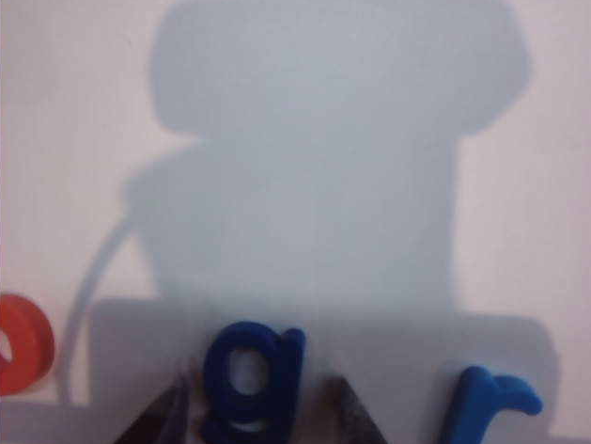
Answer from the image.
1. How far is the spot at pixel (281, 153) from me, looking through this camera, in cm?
about 9.6 cm
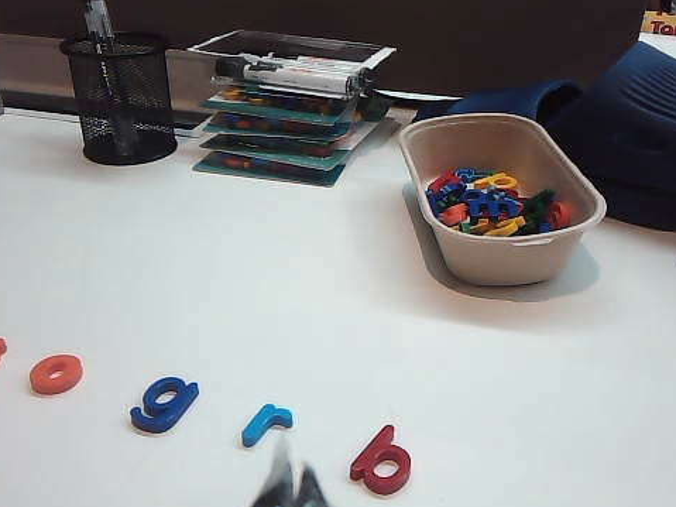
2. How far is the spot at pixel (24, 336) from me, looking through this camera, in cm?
about 37.2 cm
